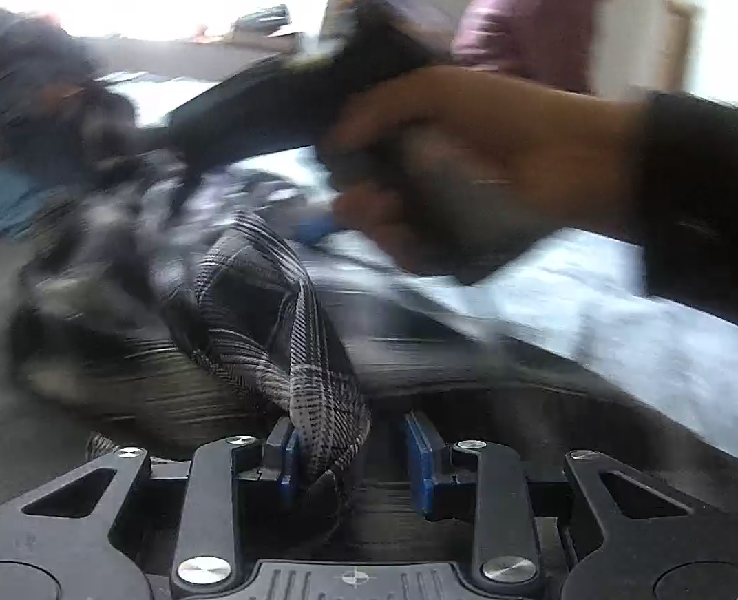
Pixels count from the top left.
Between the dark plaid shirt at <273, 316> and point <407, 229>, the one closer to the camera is the dark plaid shirt at <273, 316>.
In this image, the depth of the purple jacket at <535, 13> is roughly 92 centimeters.
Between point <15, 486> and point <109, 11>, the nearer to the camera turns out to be point <15, 486>.
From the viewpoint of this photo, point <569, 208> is 19 centimeters away.
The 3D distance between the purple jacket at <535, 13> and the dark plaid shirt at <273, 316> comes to 104 centimeters.
